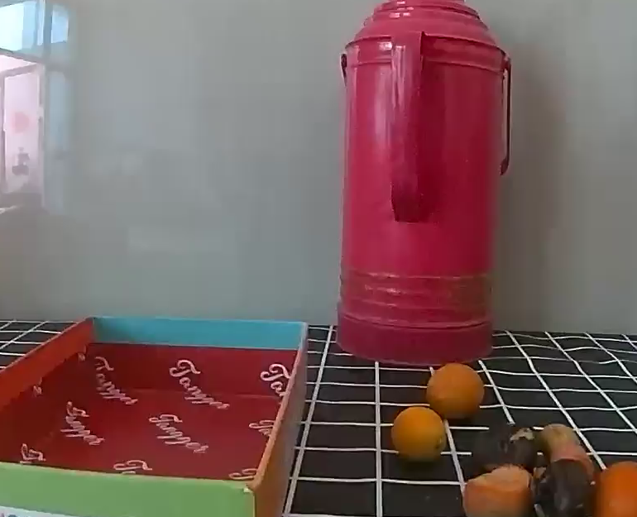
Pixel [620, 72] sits 622 millimetres from the camera.
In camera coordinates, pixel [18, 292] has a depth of 695 millimetres.
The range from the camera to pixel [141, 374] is 442 millimetres.
